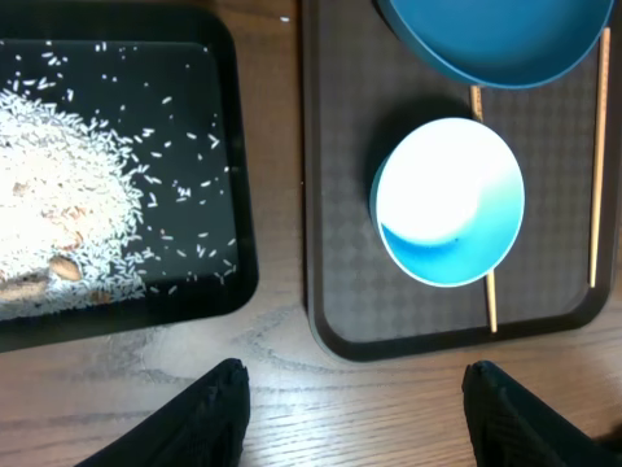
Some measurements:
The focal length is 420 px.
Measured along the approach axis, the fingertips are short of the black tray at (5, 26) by 194 mm.
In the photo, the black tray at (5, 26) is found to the left of the gripper.
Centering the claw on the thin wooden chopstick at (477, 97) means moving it 101 mm right and 21 mm up.
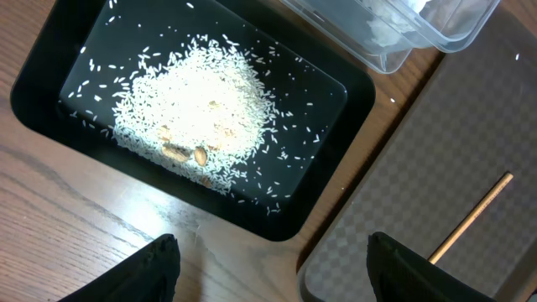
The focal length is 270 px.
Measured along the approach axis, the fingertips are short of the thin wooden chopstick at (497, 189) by 225 mm.
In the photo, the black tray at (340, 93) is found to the right of the gripper.
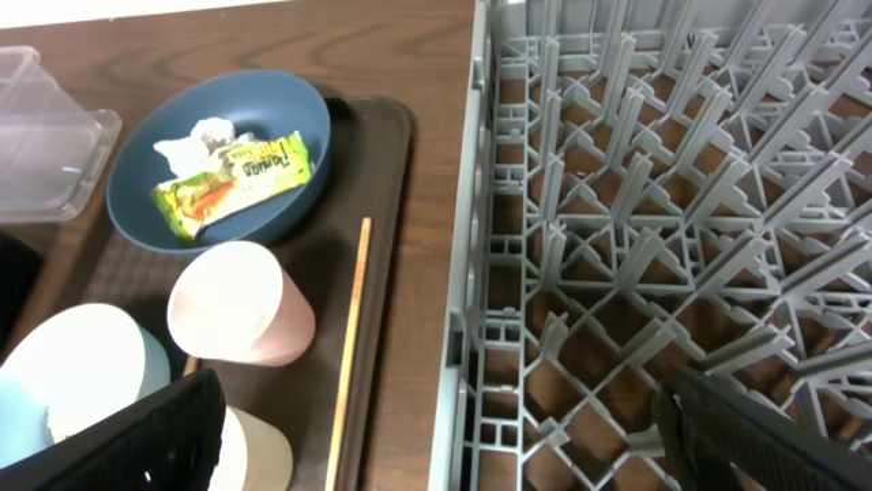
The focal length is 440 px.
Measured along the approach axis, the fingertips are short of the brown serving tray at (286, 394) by 179 mm.
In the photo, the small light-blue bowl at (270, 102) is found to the left of the gripper.
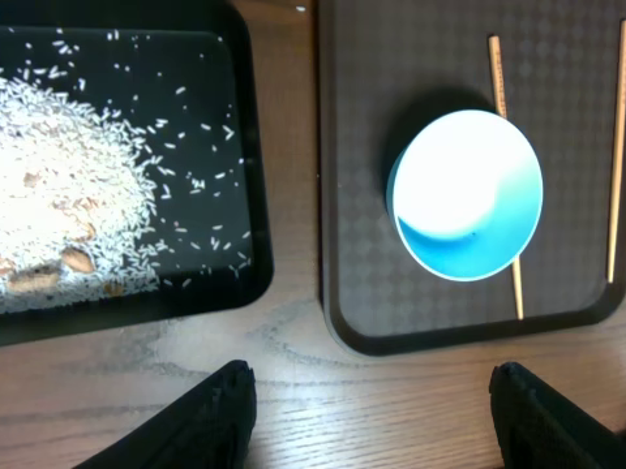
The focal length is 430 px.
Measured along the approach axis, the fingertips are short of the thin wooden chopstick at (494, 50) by 302 mm.
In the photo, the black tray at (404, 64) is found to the right of the gripper.
